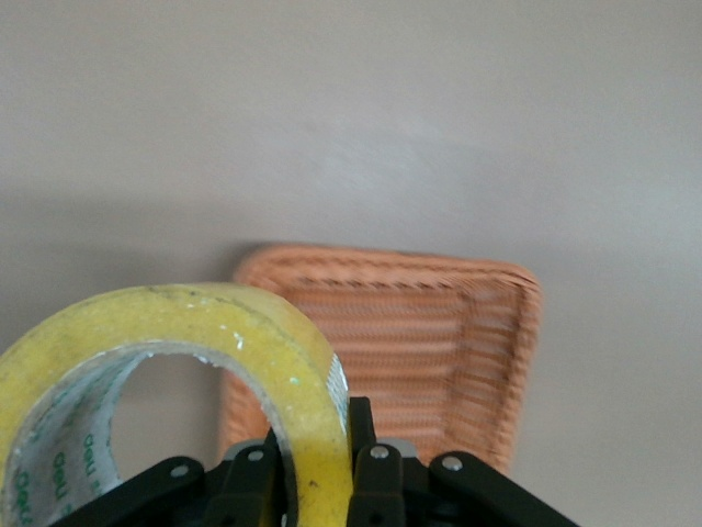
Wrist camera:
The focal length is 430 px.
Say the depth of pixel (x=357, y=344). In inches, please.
Roughly 14.7 inches.
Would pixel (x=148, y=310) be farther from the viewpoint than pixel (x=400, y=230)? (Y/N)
N.
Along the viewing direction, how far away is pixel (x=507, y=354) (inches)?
Close to 14.2 inches.
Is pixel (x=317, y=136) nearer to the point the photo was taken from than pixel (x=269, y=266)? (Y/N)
N.
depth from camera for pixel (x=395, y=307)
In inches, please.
Around 14.8 inches.
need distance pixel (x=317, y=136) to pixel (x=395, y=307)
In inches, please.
It's about 6.3 inches.
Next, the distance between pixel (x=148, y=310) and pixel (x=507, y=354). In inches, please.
About 12.4 inches.
